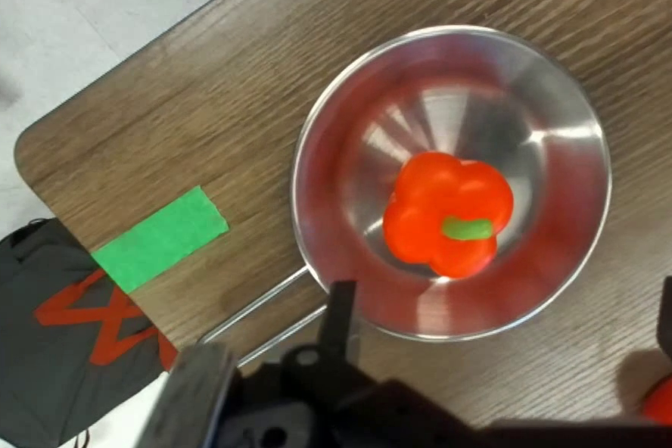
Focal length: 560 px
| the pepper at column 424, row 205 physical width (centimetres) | 4.8 |
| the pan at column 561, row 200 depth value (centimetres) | 26.4 |
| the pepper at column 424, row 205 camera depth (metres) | 0.230 |
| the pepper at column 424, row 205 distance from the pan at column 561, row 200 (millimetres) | 73 |
